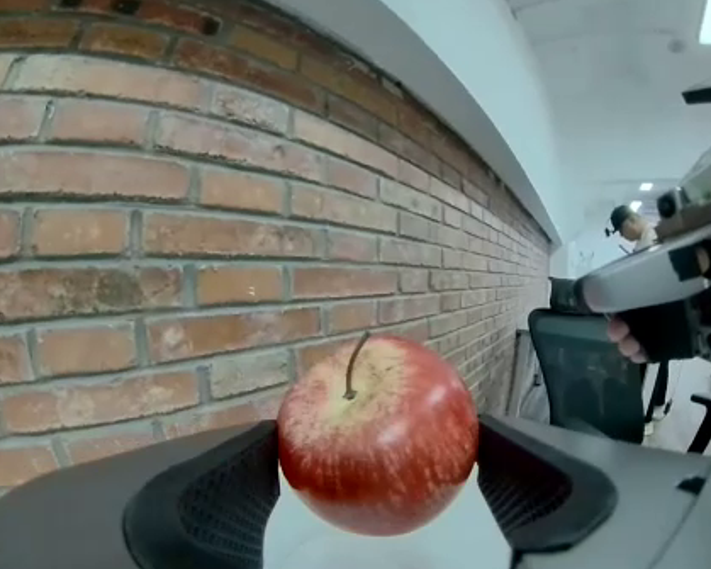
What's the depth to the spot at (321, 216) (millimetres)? ~384 mm
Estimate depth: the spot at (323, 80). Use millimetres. ~367 mm
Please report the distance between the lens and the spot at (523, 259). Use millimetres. ~1313 mm
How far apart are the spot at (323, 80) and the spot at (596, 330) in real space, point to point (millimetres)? ~1134 mm
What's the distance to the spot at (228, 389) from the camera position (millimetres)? ~291 mm
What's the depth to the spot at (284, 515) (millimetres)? ~239 mm
